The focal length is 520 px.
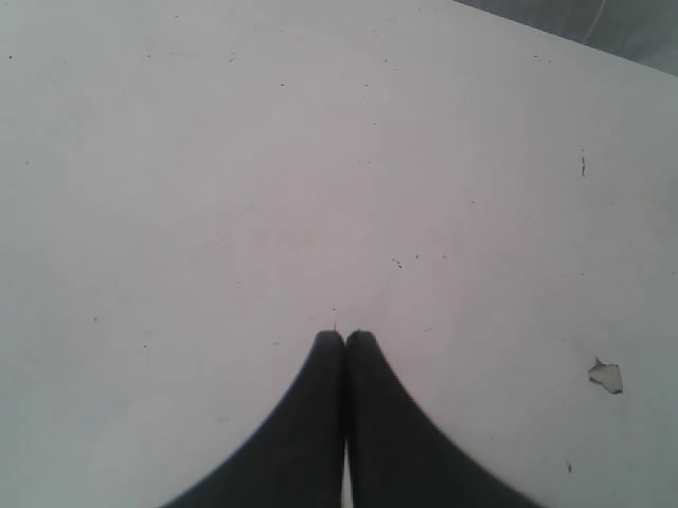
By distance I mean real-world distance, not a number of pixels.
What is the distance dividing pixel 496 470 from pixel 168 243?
0.22m

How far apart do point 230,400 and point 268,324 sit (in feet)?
0.16

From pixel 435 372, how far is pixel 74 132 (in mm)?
290

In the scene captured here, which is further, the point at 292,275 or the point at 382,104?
the point at 382,104

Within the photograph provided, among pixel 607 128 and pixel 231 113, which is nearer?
pixel 231 113

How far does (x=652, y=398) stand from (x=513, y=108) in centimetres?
29.5

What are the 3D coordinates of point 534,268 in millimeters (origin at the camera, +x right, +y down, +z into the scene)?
(138, 26, 365)

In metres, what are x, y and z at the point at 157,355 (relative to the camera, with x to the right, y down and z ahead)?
(-0.091, 0.063, 0.266)

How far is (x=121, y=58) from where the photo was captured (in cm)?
44.1

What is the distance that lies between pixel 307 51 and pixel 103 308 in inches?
12.95

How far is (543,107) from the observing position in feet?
1.71

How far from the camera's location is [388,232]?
0.36m

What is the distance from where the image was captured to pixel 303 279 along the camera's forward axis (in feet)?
1.04

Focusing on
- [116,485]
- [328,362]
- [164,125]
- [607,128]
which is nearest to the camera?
[328,362]

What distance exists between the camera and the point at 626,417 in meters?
0.30

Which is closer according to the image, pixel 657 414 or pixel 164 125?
pixel 657 414

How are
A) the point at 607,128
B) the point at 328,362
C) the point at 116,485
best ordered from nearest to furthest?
the point at 328,362, the point at 116,485, the point at 607,128

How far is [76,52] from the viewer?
43.4cm

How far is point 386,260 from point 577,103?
0.33 m

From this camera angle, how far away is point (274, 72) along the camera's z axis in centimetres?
47.2

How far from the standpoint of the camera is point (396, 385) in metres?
0.09

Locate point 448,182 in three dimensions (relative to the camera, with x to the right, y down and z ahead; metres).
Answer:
(0.088, -0.038, 0.411)

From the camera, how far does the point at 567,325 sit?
13.21 inches
